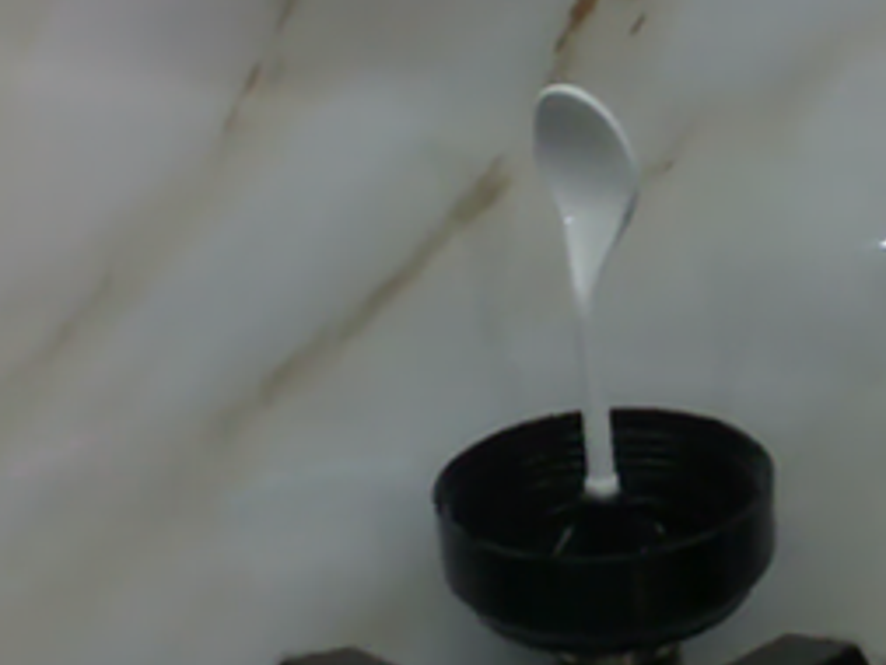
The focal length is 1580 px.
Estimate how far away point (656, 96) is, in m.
0.349
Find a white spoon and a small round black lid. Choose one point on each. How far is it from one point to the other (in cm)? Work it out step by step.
White spoon: at (583, 155), depth ≈ 28.5 cm
Small round black lid: at (593, 575), depth ≈ 27.6 cm
Gap in the image plane ≈ 7.4 cm
Depth gap = 28.5 - 27.6 = 0.9 cm
Distance = sqrt(gap in the image plane^2 + depth gap^2) = sqrt(7.4^2 + 0.9^2) = 7.5 cm
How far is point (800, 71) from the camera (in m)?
0.351
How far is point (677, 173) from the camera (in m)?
0.348
